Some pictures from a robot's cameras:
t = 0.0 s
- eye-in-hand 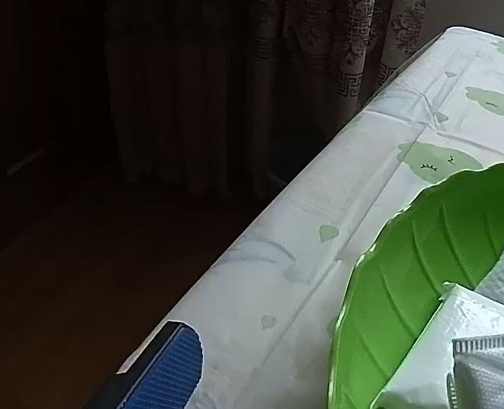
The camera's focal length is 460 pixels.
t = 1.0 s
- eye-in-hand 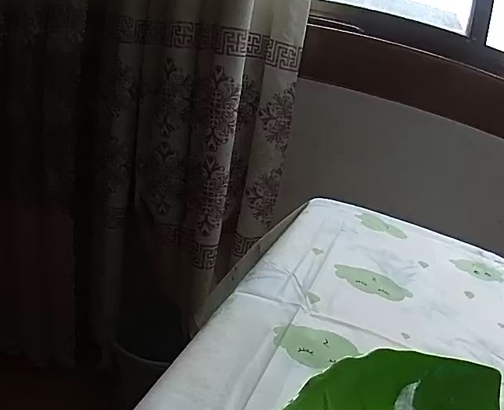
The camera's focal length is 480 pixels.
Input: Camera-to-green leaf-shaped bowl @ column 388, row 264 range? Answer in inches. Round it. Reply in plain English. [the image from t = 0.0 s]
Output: 7 inches, roughly.
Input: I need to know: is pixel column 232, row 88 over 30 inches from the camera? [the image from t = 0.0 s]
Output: yep
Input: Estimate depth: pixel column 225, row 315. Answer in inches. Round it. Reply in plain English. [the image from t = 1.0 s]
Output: Depth: 13 inches.
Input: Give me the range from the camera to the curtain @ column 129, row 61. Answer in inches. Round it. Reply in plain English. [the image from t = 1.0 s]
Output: Its depth is about 34 inches.
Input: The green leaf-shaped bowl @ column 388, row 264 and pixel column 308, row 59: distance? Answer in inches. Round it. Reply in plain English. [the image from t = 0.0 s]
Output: Approximately 30 inches.
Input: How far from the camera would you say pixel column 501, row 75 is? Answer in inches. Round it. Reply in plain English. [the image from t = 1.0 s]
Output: I'd estimate 34 inches.
